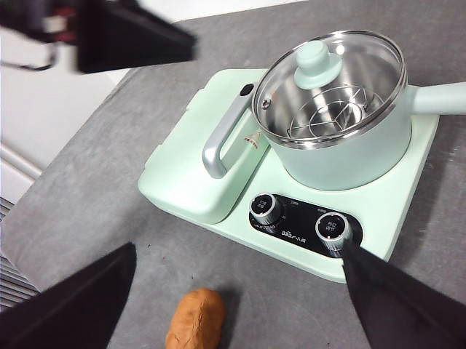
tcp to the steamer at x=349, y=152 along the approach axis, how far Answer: 7.7 in
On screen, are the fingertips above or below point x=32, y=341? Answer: above
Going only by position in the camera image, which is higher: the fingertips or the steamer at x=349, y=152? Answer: the steamer at x=349, y=152
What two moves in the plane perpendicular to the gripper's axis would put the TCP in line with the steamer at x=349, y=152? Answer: right by 4.1 in; down by 0.9 in
